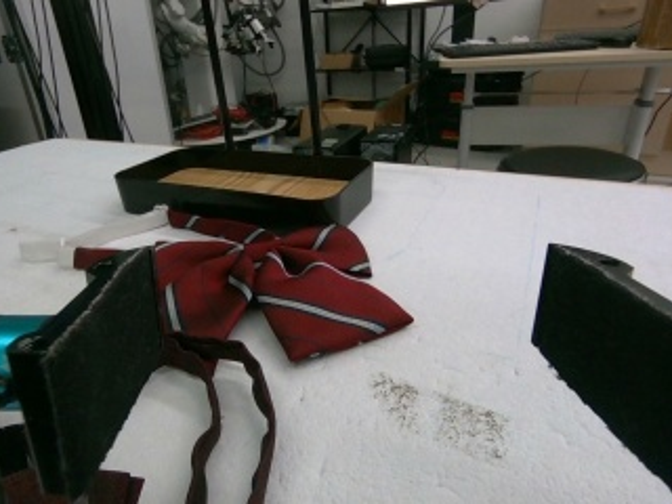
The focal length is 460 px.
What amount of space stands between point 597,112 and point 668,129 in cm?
67.4

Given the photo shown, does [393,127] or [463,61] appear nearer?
[463,61]

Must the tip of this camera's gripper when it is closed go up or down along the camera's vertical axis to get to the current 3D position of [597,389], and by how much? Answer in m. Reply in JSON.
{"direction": "down", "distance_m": 0.019}

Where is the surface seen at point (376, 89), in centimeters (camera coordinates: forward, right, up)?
(314.9, 27.2, 111.4)

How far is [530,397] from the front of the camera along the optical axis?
0.579 ft

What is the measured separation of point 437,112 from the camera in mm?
2688

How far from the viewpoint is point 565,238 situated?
294 millimetres

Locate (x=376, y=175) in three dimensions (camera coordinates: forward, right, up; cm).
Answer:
(42.1, 3.6, 7.0)

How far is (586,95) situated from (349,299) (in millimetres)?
2236

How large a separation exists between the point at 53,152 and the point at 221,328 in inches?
20.39

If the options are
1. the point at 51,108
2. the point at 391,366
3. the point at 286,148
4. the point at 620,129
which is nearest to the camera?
the point at 391,366

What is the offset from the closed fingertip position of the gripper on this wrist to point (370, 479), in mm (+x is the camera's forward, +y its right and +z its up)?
(34, 11, -67)

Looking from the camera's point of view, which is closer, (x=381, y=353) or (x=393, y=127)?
(x=381, y=353)

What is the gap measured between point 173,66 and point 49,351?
3.23 metres

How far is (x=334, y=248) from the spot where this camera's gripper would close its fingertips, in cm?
16.1

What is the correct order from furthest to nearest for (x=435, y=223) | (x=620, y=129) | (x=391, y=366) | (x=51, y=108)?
(x=620, y=129)
(x=51, y=108)
(x=435, y=223)
(x=391, y=366)

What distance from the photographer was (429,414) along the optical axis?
17.0cm

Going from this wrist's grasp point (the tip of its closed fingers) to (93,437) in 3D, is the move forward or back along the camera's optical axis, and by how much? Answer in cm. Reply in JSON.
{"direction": "back", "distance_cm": 4.6}

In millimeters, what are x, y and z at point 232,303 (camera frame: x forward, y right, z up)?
(219, -51, -25)

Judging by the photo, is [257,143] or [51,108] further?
[257,143]

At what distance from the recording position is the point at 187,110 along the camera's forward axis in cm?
302.7

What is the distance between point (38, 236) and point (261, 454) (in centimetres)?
28.0

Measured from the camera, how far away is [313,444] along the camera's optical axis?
160 millimetres

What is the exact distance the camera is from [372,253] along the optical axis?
28.5 cm

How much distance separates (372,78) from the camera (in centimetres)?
312.4

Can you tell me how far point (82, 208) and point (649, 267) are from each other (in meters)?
0.41

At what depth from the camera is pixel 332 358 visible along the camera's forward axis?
0.654ft
